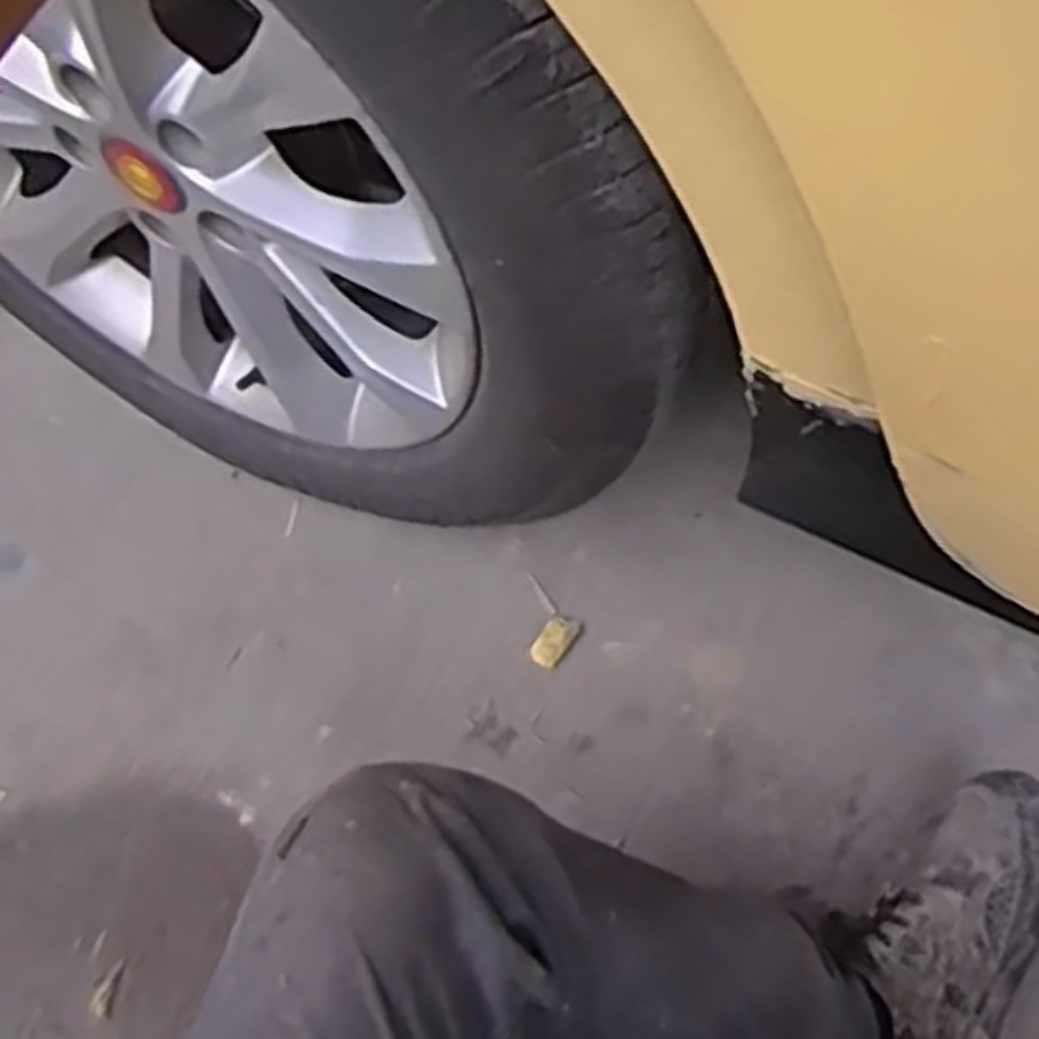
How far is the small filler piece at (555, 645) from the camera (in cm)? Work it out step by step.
Opposite edges: (571, 617), (538, 666)
Physical size: about 4.6 cm
Size in the image = sqrt((571 - 538)^2 + (666 - 617)^2) = 59 px
Focal length: about 1210 px
Depth = focal length * physical size / size in the image = 1210 * 4.6 / 59 = 94.3 cm
